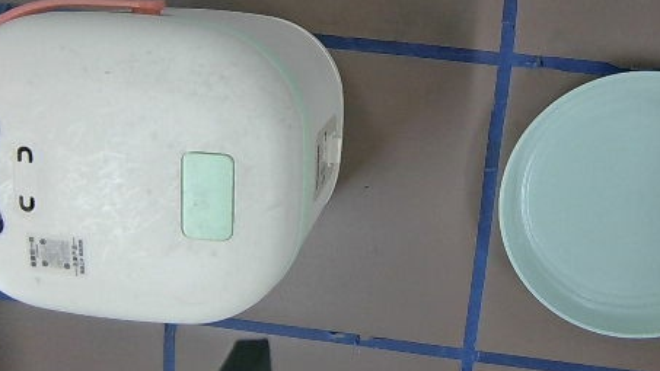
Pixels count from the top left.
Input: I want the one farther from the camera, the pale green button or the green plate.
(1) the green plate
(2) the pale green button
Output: 1
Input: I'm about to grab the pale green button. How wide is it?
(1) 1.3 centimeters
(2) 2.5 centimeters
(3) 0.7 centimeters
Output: 2
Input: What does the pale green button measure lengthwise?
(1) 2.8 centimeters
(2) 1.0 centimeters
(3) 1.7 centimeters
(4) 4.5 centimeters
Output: 4
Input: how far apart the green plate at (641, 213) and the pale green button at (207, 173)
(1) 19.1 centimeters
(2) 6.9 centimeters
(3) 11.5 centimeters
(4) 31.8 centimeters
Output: 4
